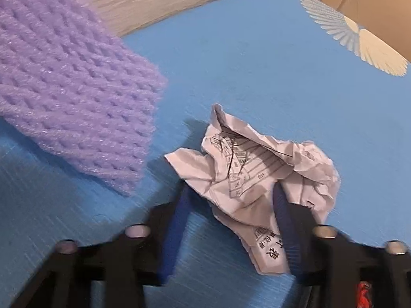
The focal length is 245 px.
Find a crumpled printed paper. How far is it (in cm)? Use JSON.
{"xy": [256, 166], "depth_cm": 13.3}
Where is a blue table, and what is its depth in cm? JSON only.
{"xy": [272, 56], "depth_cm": 24.2}
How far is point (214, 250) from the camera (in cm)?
11.2
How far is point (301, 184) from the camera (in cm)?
13.8
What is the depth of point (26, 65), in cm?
7.1
